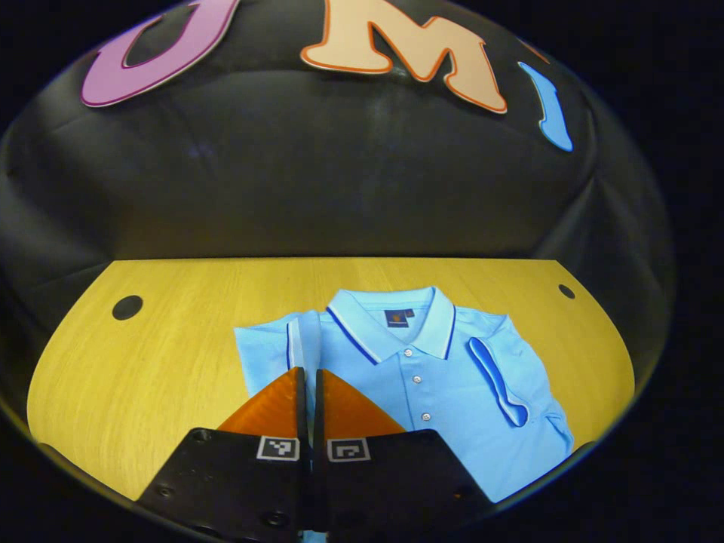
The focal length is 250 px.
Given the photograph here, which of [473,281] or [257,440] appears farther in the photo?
[473,281]

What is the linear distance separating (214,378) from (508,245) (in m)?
0.575

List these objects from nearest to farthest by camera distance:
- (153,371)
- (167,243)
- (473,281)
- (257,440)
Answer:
(257,440) → (153,371) → (167,243) → (473,281)

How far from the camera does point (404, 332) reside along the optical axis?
10.98 inches

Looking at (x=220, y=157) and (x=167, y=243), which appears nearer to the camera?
(x=220, y=157)

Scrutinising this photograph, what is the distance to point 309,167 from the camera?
0.286m

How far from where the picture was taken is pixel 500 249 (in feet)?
1.527

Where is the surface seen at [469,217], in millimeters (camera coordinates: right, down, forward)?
(197, -108, 395)

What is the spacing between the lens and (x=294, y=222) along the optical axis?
33.6 centimetres

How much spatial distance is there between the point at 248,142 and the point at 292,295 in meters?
0.242

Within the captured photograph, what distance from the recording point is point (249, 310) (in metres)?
0.276

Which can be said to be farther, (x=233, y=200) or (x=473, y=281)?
(x=473, y=281)

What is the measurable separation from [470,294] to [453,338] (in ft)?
0.414

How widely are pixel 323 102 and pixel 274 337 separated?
1.077ft

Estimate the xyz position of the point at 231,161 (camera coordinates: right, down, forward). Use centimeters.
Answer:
(-16.1, -16.7, 25.1)

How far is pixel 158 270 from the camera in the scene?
30.5 centimetres

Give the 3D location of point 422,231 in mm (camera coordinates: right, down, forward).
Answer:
(104, -75, 395)

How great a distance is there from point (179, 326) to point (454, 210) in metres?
0.452

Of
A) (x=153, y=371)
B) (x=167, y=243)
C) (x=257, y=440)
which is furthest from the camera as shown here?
(x=167, y=243)

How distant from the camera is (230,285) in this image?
0.309 meters

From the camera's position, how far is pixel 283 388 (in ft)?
0.356

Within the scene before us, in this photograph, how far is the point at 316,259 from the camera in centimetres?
38.9

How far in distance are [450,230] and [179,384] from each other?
18.24 inches
